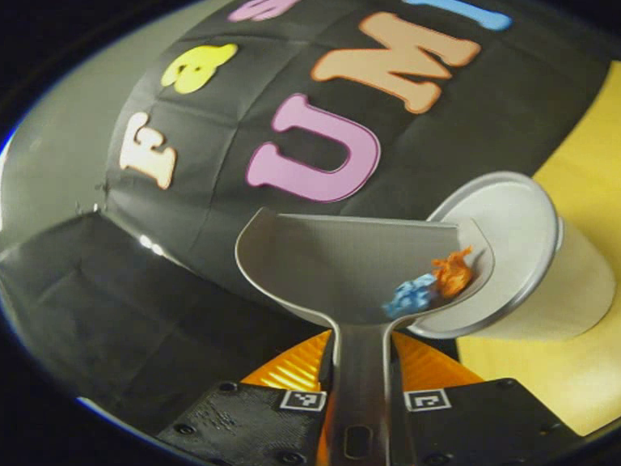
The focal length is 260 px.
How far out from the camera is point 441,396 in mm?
57

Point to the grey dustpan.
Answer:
(343,273)

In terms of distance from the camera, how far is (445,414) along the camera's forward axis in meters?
0.048

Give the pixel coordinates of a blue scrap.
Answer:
[411,294]

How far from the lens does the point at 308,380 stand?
8.2 centimetres

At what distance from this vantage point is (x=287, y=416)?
5.7 cm

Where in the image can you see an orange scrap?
[453,273]

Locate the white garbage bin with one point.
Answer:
(537, 268)

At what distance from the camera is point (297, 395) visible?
6.8 centimetres

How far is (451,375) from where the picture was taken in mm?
73

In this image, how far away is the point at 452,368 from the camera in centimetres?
7.8
